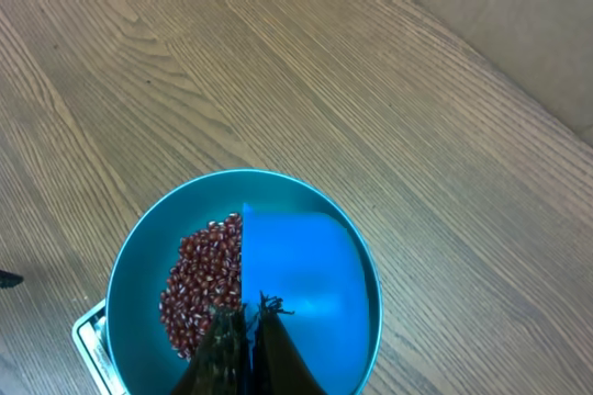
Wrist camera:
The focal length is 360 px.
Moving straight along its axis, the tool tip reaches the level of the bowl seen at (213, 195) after 16.1 cm.
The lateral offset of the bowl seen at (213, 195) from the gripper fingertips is 3.2 cm to the left.
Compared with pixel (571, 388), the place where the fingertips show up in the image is higher.
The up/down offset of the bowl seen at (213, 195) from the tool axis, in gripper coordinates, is 3.5 cm down.
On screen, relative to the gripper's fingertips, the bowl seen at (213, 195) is higher.
